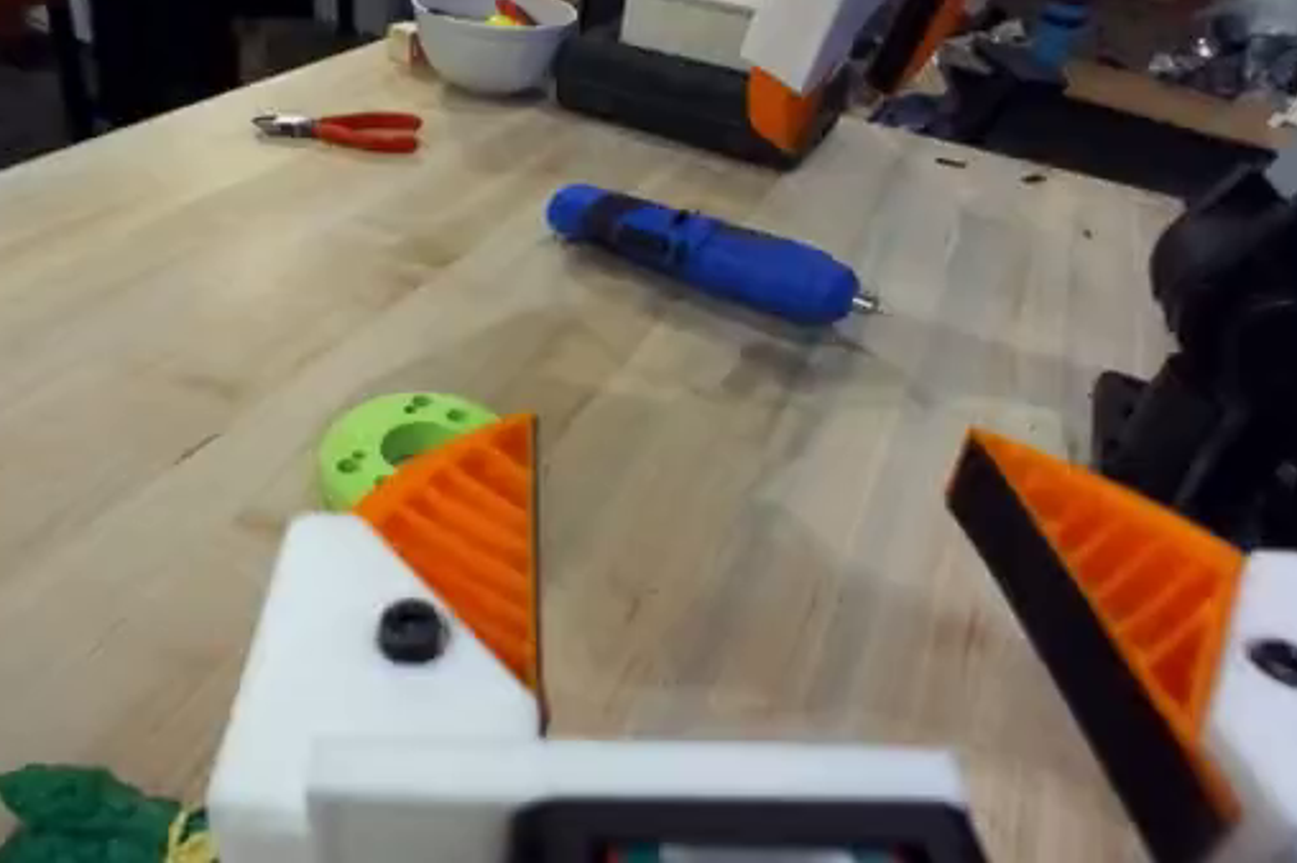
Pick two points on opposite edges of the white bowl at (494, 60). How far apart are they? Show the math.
Physical size ≈ 13.0 cm
Edges: (419, 38), (565, 38)
Size in pixels = 565 - 419 = 146 px
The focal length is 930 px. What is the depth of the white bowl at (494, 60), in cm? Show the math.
Depth = focal length × physical size / size in pixels = 930 × 13.0 / 146 = 82.8 cm
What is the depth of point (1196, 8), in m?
1.572
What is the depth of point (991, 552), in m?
0.178
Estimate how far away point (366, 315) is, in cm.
53.6
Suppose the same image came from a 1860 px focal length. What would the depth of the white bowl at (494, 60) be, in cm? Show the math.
Depth = focal length × physical size / size in pixels = 1860 × 13.0 / 146 = 165.6 cm
